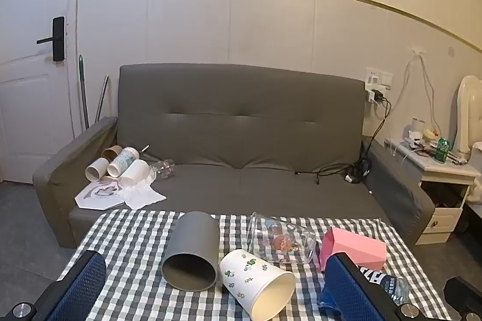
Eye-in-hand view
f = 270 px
<question>Edge to edge, how wide is the grey cup located at (192, 230)? (in metres)</question>
<answer>0.067</answer>
<question>Please identify which of the grey cup located at (192, 230) and the white paper cup located at (257, 283) is nearest the camera.</question>
<answer>white paper cup</answer>
